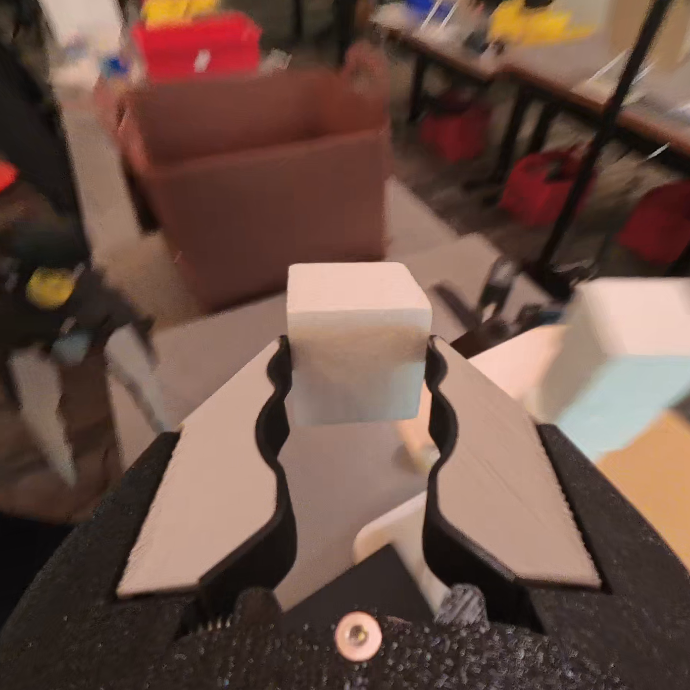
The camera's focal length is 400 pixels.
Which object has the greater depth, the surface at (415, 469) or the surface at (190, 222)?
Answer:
surface at (190, 222)
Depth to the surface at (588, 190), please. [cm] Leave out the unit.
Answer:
242.1
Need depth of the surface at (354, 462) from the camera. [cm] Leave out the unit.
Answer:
53.7
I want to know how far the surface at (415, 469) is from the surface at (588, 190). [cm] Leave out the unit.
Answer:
257.3
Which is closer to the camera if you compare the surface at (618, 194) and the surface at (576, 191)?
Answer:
surface at (576, 191)
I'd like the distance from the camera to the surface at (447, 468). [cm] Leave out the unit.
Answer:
7.9
